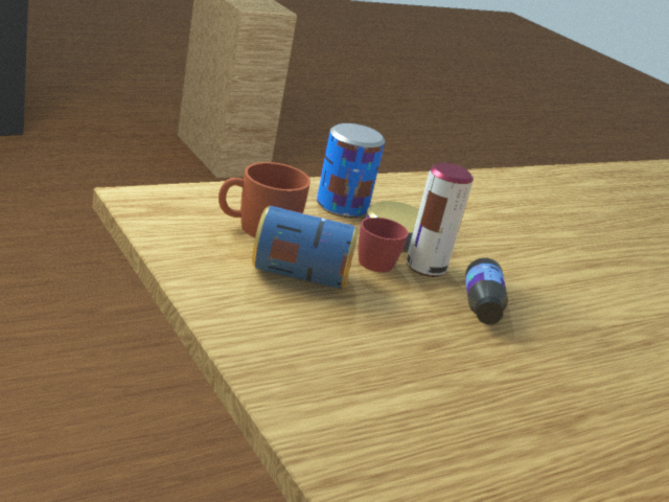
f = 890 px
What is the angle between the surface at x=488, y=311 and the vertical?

Approximately 0°.

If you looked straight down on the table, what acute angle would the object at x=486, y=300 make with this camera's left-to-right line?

Approximately 85°.

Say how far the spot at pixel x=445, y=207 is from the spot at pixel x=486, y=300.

Approximately 12.6 cm.

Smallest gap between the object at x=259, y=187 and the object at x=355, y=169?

Approximately 6.6 cm.

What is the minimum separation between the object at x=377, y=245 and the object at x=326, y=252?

Approximately 2.0 cm.

